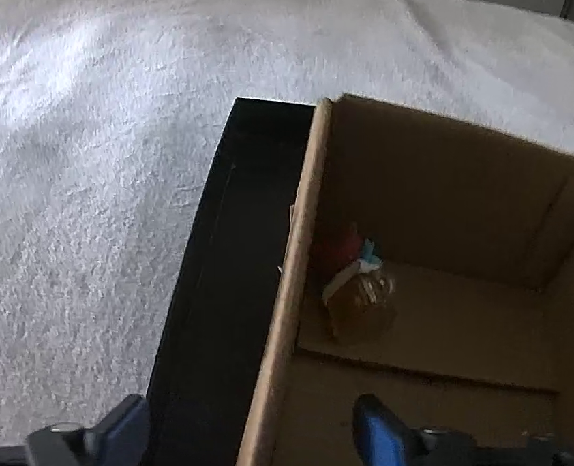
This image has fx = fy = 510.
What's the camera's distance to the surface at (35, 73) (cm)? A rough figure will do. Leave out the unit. 44
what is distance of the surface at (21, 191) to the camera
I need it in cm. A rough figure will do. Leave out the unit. 31
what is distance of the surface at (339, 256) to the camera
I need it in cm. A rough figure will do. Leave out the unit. 24
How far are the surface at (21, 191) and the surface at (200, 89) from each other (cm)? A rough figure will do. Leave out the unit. 18
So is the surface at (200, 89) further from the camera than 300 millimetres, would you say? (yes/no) yes
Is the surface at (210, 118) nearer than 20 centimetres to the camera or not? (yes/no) no
